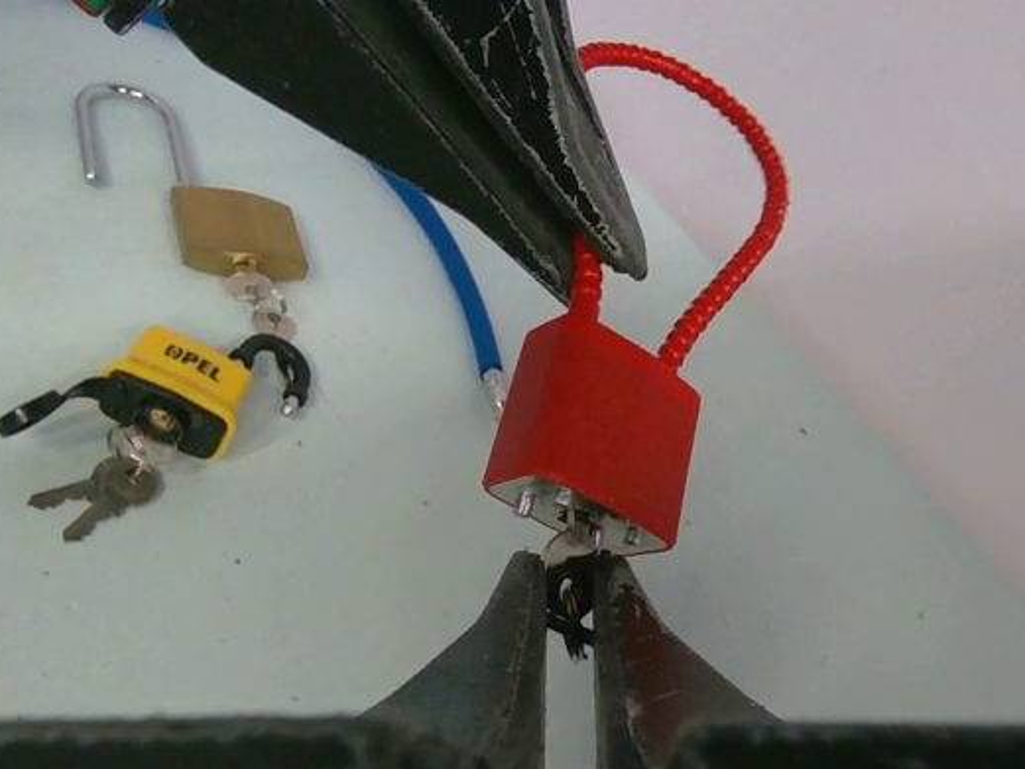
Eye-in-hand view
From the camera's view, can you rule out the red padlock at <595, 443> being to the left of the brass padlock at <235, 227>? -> yes
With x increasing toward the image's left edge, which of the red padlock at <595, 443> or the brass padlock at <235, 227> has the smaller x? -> the red padlock
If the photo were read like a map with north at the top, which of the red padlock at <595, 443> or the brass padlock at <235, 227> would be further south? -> the red padlock
